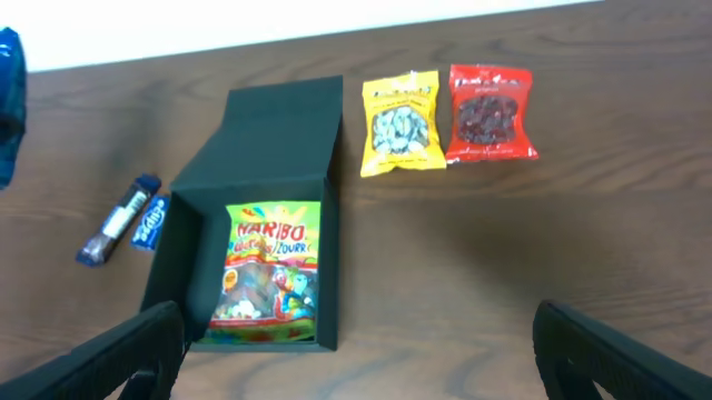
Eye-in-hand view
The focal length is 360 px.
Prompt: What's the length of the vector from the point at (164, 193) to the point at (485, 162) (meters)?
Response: approx 0.467 m

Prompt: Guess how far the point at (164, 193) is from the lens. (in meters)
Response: 0.542 m, roughly.

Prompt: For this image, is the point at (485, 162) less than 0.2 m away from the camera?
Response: no

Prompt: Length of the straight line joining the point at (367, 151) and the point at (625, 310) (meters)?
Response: Close to 0.340 m.

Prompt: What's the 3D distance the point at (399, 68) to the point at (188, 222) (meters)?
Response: approx 0.395 m

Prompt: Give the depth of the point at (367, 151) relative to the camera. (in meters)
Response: The camera is 0.490 m from the point at (367, 151).

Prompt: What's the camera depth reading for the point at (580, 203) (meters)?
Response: 0.430 m from the camera.

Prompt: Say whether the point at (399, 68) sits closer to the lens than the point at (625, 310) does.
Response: no

